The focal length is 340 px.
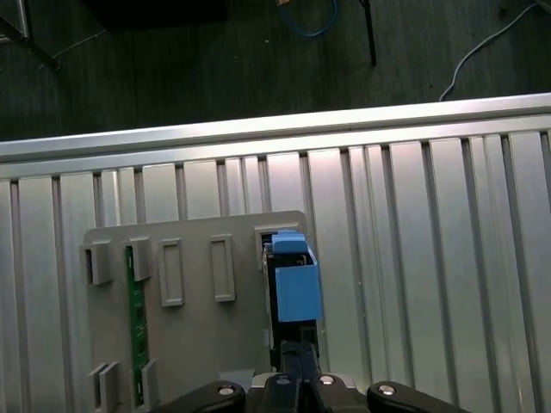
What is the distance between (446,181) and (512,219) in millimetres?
76

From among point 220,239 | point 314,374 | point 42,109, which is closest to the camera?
point 314,374

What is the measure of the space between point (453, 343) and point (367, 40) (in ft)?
3.724

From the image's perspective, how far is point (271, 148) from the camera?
324 millimetres

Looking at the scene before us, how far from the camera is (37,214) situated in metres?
0.317

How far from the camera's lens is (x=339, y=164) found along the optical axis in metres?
0.326

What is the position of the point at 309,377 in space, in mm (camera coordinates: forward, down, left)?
(116, 57, -11)

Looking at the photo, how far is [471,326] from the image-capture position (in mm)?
321

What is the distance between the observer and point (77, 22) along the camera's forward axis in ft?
3.793

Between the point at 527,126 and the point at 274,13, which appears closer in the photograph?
the point at 527,126

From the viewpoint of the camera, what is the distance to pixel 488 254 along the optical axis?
12.81 inches

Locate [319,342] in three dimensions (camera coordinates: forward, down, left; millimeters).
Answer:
(309, 120, -40)

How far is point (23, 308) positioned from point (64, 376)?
2.90 inches

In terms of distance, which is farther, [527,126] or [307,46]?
[307,46]

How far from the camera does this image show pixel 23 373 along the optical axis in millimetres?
312

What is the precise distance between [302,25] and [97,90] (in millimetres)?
738

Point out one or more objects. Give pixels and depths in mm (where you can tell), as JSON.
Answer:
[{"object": "grey fixture", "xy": [197, 345], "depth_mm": 307}, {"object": "dark floor", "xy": [172, 69], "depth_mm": 1156}, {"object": "blue cable", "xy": [314, 34]}]

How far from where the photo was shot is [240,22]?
3.843 ft
